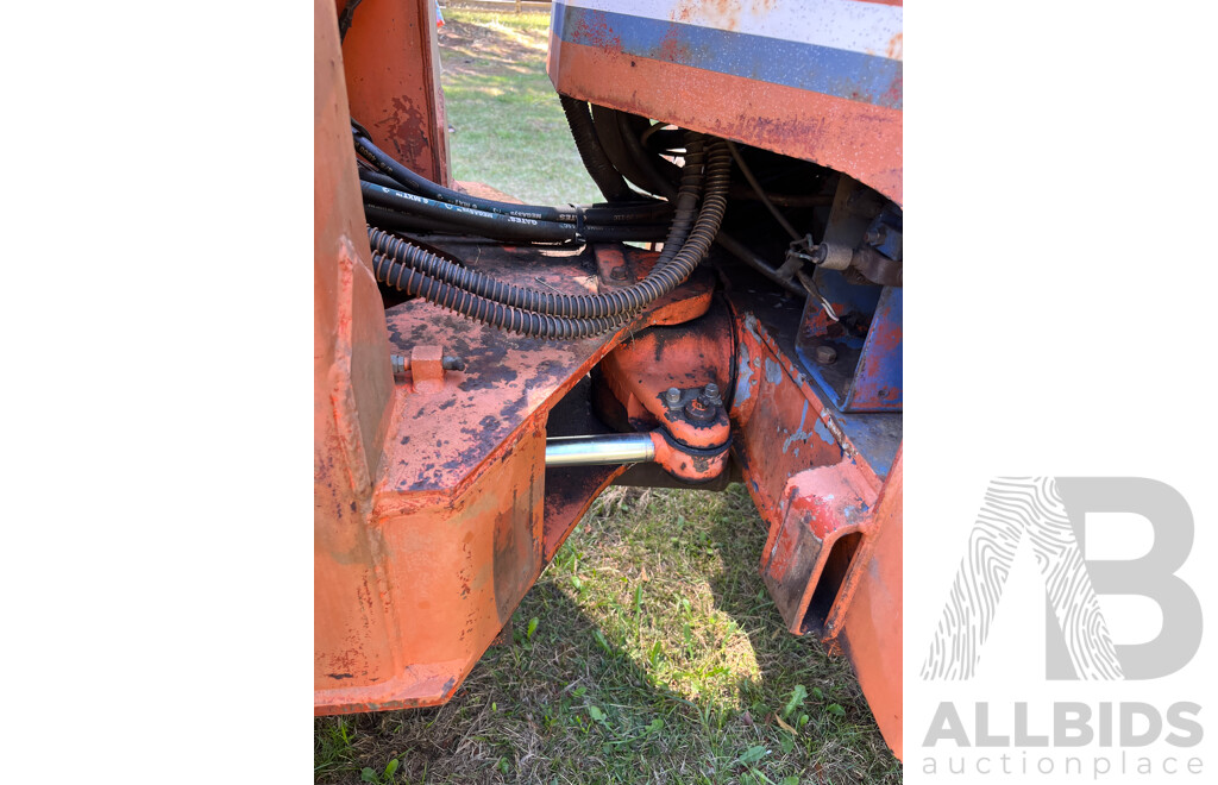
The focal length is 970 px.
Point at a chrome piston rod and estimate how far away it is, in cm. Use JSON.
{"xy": [600, 450], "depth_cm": 191.4}
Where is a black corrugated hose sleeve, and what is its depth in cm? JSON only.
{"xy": [607, 302], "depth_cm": 180.3}
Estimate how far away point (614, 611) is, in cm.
244.4
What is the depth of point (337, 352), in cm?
129.7
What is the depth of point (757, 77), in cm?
151.4
